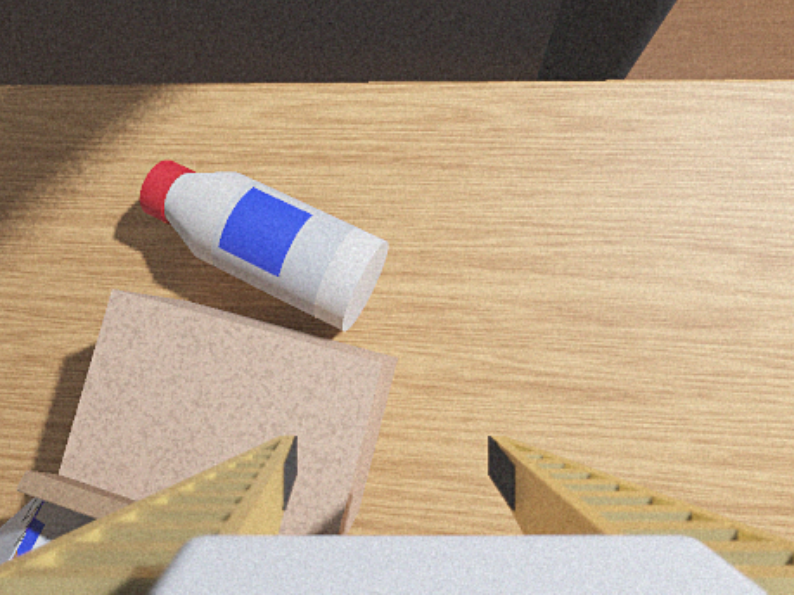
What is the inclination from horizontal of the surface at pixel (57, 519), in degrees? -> 90
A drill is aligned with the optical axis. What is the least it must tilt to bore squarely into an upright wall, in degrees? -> 83
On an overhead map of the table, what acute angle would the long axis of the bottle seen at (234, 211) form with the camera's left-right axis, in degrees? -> 26
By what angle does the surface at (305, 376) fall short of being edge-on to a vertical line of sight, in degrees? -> 90
